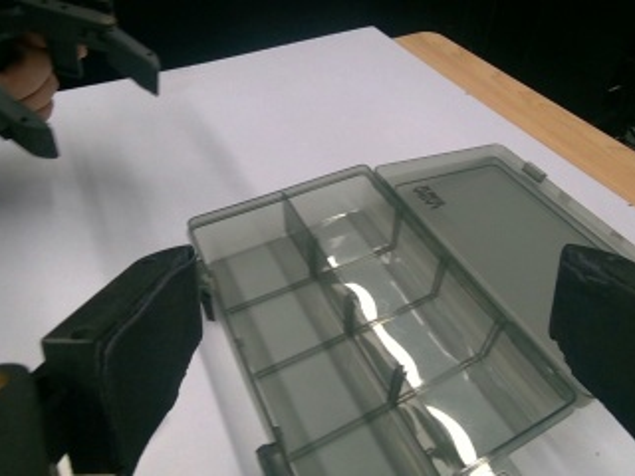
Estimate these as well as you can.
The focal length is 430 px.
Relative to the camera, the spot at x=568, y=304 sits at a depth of 3.3 inches.
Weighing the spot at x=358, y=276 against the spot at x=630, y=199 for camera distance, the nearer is the spot at x=358, y=276.
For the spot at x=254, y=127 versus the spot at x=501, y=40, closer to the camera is the spot at x=254, y=127.
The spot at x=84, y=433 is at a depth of 2.5 inches.
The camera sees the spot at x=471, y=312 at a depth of 9.6 inches.
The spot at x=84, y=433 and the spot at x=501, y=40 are 60.3 inches apart.
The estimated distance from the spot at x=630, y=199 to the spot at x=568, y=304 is 14.1 inches.
